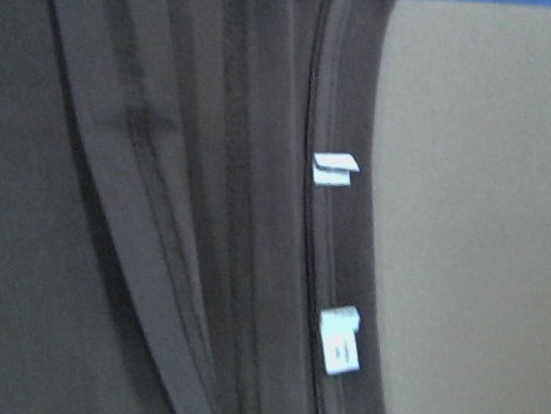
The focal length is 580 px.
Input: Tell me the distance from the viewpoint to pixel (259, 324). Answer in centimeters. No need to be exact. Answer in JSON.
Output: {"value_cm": 18}
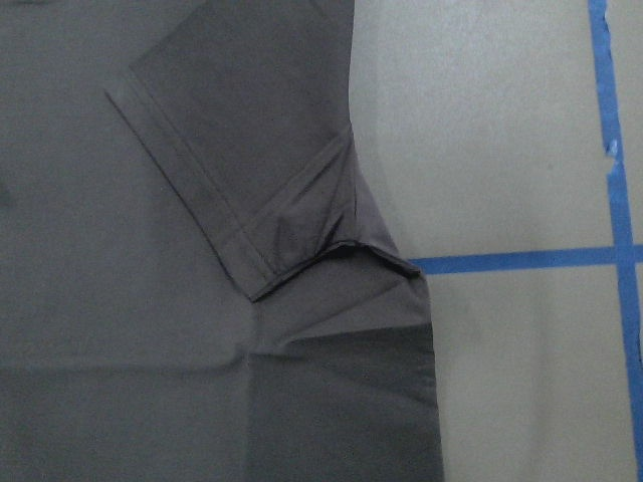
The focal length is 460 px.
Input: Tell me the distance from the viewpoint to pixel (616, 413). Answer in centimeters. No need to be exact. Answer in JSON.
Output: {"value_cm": 25}
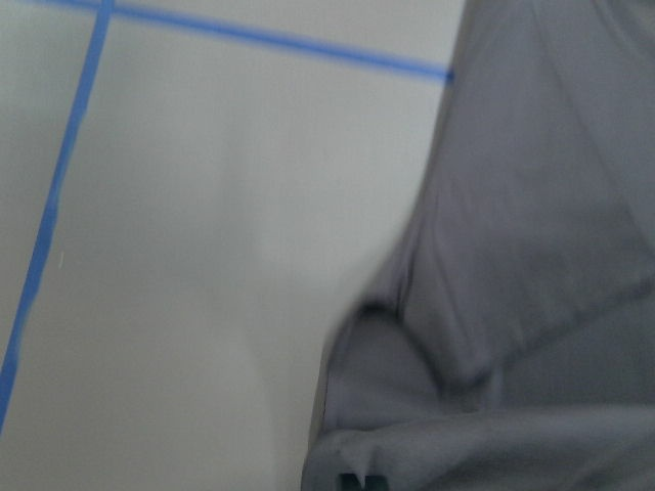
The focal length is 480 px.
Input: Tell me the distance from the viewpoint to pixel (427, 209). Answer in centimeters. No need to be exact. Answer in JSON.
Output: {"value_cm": 32}
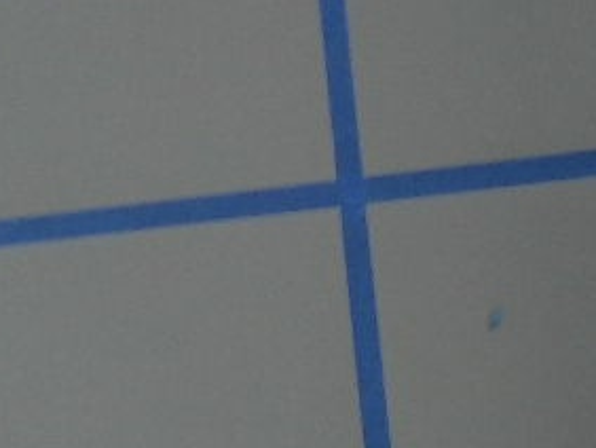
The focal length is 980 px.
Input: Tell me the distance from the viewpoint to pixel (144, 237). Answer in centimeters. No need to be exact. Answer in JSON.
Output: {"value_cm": 37}
